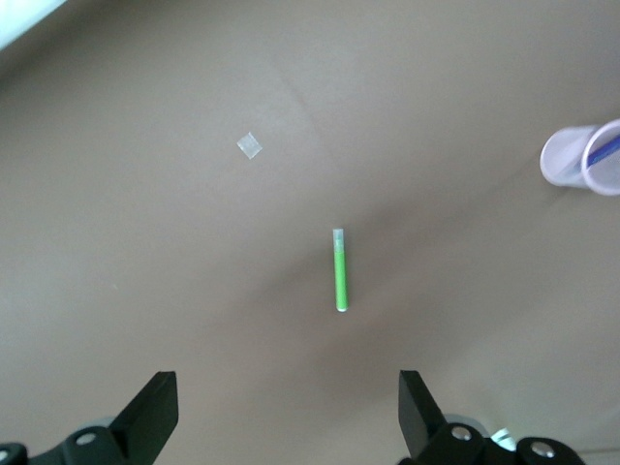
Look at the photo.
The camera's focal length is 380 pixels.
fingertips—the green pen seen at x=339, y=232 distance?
41.0 centimeters.
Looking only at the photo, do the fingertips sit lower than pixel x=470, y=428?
No.
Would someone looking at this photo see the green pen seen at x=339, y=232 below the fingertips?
No.
